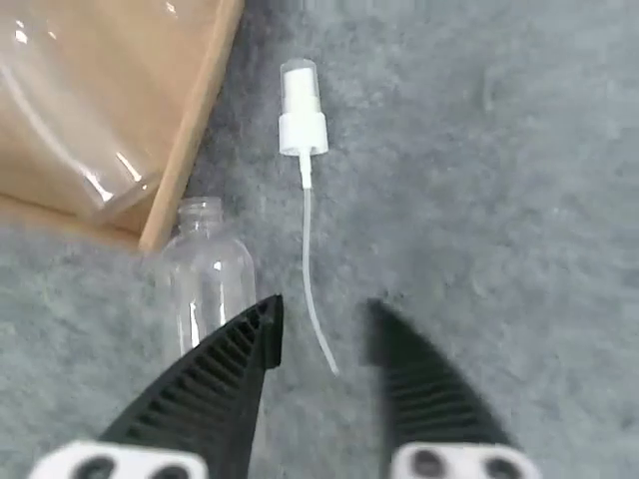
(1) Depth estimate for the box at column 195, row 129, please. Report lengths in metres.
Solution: Approximately 0.197 m.
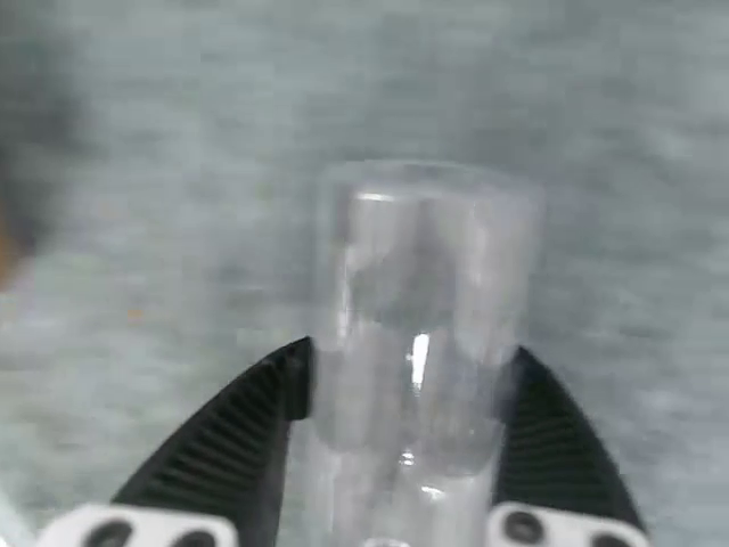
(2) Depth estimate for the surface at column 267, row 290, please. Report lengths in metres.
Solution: Approximately 0.130 m.
